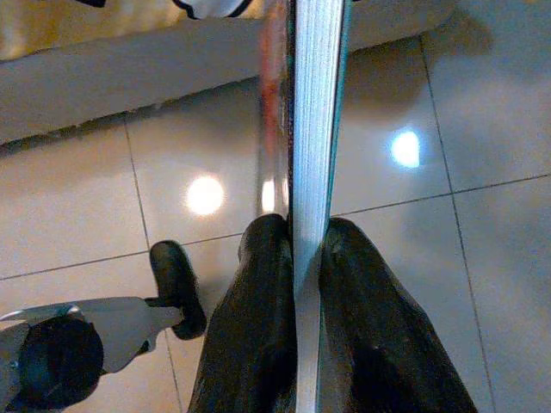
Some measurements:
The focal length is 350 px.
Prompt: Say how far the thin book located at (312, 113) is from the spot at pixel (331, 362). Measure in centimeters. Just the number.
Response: 5.4

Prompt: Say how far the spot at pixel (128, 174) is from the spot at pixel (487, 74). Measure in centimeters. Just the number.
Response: 67.1

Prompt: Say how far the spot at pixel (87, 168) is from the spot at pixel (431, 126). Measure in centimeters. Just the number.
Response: 65.1

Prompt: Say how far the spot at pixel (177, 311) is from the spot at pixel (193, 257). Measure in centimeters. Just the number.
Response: 10.0

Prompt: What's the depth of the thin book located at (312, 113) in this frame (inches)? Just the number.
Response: 3.0

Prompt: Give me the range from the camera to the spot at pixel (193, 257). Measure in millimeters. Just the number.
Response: 659

